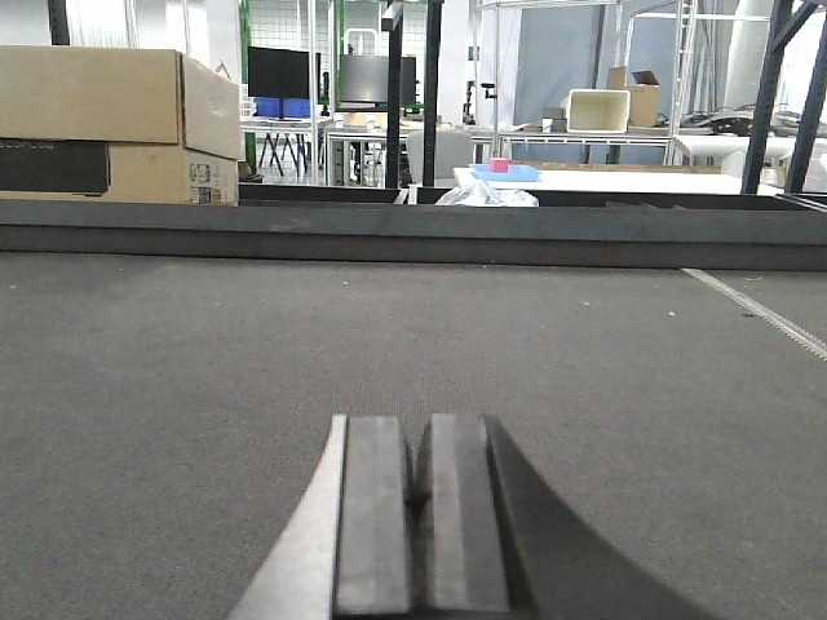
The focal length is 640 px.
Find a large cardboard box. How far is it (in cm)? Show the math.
Pixel: (131, 125)
Opposite edges: (117, 200), (122, 49)
Apparent size = sqrt((122 - 117)**2 + (200 - 49)**2) = 151 px
Physical size ~ 20.9 cm
Distance from the camera = focal length * physical size / apparent size = 640 * 20.9 / 151 = 88.6 cm
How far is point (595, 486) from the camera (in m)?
0.411
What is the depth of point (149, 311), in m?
0.699
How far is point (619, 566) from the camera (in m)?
0.076
